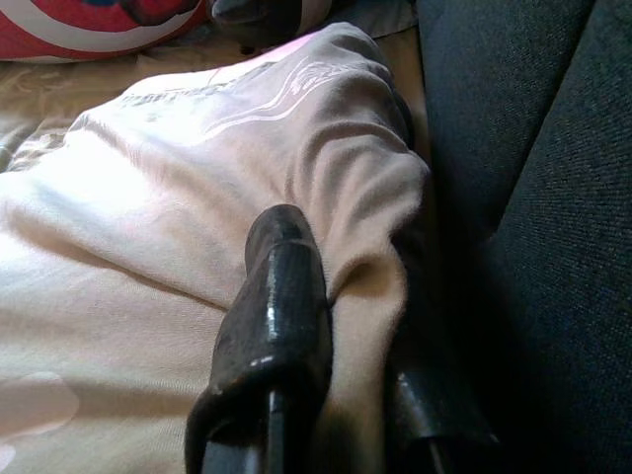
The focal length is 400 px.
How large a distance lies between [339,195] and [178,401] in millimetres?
60

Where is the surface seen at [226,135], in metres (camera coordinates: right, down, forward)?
(-0.035, -0.037, 0.154)

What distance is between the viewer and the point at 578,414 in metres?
0.125

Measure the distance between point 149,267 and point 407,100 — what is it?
51.0 cm

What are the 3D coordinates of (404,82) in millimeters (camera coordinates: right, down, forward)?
(128, -215, 570)

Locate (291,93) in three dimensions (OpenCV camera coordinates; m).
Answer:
(-0.011, -0.061, 0.175)

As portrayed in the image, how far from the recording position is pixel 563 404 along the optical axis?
0.134 metres

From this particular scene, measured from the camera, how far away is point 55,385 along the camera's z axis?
9.2 cm

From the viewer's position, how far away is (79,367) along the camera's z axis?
0.094m

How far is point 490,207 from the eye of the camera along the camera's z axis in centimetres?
21.2

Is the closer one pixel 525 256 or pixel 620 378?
pixel 620 378

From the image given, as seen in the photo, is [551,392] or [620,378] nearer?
[620,378]

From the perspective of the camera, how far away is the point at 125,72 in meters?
0.699

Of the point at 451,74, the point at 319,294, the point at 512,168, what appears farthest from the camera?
the point at 451,74

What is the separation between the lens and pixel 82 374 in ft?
0.303

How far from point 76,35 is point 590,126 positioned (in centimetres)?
76.7

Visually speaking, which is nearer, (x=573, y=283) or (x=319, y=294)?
(x=319, y=294)

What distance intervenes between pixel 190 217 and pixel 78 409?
58 millimetres

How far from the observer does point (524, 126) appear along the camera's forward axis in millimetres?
167

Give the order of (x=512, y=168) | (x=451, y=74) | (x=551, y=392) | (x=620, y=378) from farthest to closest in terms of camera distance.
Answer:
(x=451, y=74) > (x=512, y=168) > (x=551, y=392) > (x=620, y=378)

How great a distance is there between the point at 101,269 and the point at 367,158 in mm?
84

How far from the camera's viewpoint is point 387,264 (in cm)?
6.7

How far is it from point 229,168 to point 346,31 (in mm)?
216
